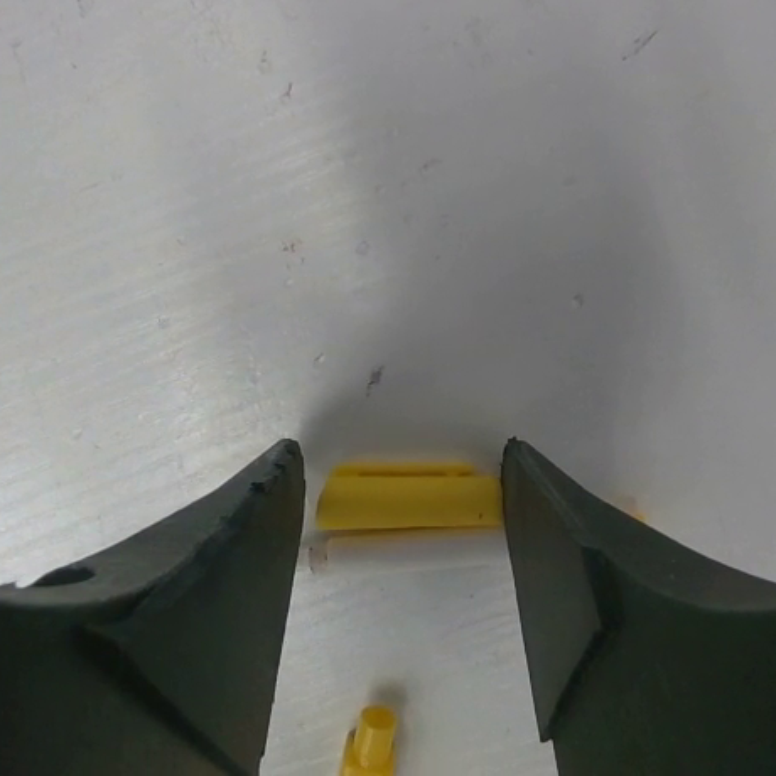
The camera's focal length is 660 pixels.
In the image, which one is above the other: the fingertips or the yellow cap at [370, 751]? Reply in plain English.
The fingertips appear above the yellow cap at [370, 751] in the image.

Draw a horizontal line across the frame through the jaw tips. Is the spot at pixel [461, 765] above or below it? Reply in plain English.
In the frame, the spot at pixel [461, 765] is below the jaw tips.

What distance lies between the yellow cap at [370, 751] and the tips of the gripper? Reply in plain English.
Right now, the yellow cap at [370, 751] is 2.8 in from the gripper tips.

